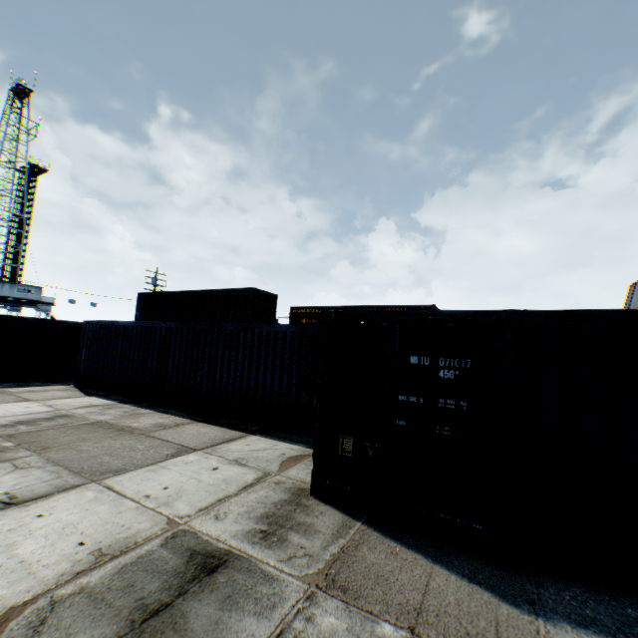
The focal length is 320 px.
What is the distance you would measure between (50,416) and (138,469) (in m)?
5.35

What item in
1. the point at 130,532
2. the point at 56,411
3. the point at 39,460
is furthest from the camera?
the point at 56,411

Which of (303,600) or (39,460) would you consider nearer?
(303,600)

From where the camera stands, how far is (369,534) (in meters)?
4.13

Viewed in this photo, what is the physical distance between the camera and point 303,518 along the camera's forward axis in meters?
4.41

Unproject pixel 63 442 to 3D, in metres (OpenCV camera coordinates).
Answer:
(-5.52, 2.66, 6.89)

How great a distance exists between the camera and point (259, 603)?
2914 mm

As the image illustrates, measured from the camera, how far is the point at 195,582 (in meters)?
3.12

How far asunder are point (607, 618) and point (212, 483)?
5052mm

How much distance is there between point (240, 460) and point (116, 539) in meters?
2.93

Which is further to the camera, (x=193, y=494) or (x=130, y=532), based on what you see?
(x=193, y=494)

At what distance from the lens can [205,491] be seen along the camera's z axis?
5.02m

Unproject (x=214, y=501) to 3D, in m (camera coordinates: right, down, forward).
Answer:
(-1.54, 2.71, 4.73)

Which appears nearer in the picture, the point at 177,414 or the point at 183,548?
the point at 183,548

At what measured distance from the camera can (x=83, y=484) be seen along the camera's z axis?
16.4 feet

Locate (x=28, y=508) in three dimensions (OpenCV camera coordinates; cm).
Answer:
(-384, 251, 421)

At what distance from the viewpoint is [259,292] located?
2083cm

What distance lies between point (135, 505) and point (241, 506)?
4.81 feet

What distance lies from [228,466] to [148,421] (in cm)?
430

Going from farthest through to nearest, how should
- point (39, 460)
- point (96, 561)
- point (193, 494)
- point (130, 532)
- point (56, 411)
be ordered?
1. point (56, 411)
2. point (39, 460)
3. point (193, 494)
4. point (130, 532)
5. point (96, 561)

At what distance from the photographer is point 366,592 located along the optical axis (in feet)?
10.3

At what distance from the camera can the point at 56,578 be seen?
10.0 feet

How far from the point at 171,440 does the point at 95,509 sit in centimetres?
326
